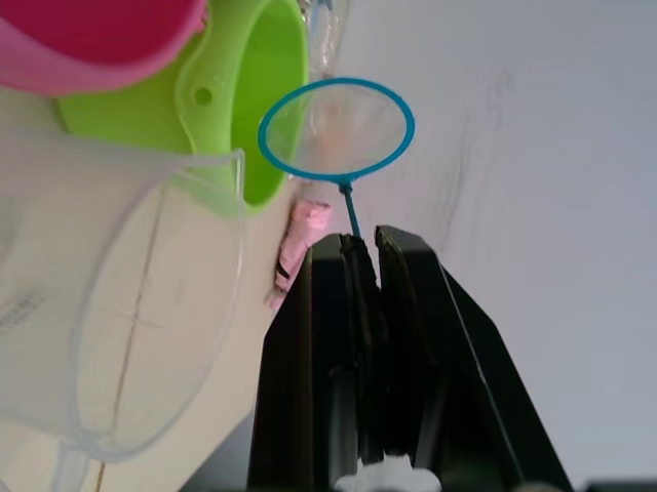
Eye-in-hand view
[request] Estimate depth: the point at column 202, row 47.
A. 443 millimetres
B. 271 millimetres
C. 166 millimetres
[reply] C.
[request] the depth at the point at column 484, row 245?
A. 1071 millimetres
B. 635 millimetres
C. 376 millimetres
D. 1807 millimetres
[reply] B.
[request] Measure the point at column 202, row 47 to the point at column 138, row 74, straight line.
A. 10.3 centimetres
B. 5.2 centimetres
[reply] B.
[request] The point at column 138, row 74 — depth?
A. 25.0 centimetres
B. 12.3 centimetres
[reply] B.
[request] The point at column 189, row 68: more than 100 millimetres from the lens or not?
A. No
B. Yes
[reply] B.
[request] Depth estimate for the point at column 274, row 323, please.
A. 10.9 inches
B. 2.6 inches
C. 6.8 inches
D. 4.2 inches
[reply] B.
